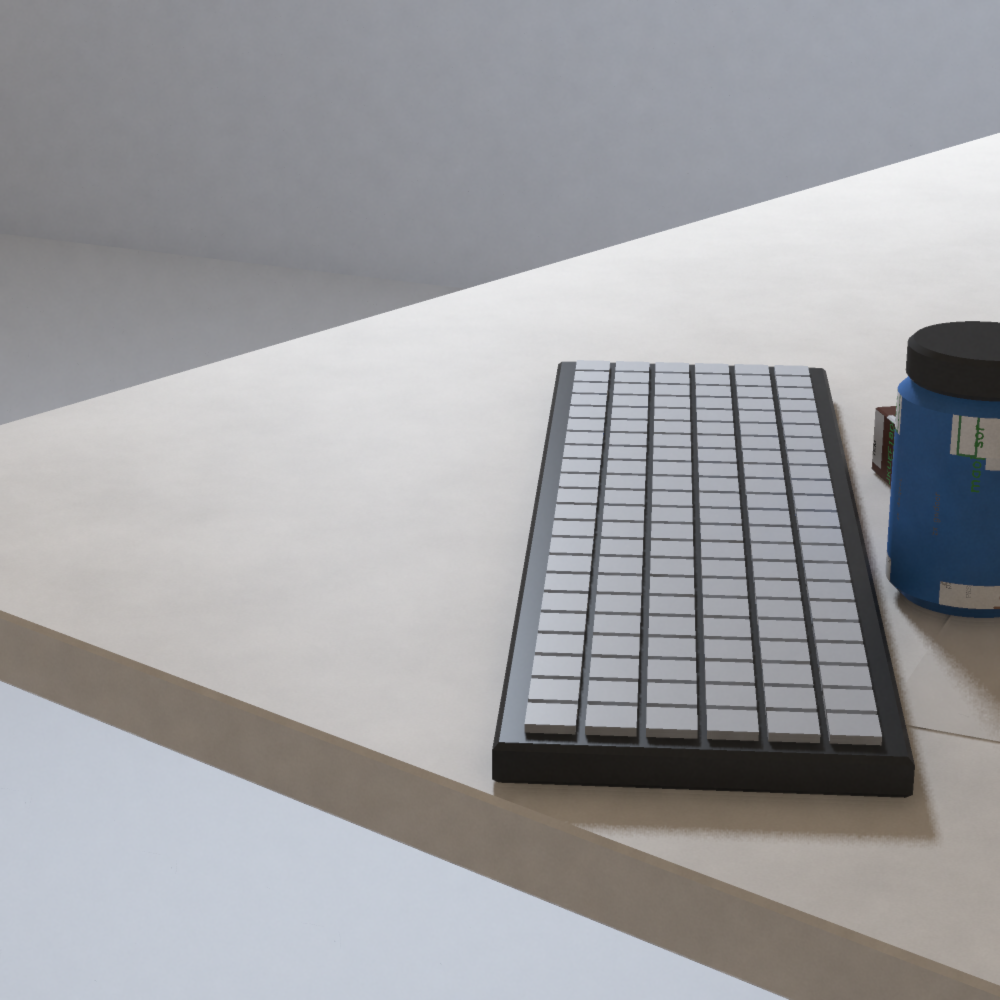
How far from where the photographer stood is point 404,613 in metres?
0.84

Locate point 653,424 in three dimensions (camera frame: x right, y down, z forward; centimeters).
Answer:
(6.8, -3.4, 101.9)

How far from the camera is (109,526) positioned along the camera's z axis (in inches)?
36.67

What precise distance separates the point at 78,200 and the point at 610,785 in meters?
4.87

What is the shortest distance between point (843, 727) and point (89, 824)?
204.5 cm

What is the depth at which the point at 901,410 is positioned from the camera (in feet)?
2.75

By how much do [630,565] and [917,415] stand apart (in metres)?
0.12

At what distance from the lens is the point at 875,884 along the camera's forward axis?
655 mm

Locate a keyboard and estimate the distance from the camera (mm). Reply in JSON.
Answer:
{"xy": [698, 593], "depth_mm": 828}

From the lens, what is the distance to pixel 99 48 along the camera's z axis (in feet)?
17.21

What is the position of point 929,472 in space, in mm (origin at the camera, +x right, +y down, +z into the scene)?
(156, -10, 828)

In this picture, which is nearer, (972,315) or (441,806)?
(441,806)

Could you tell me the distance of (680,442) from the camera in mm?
985

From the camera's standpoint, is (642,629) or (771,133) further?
(771,133)

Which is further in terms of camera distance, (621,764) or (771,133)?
(771,133)

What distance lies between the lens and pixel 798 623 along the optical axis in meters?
0.79

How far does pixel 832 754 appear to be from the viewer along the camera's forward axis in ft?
2.31

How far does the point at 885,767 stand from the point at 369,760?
0.538 ft
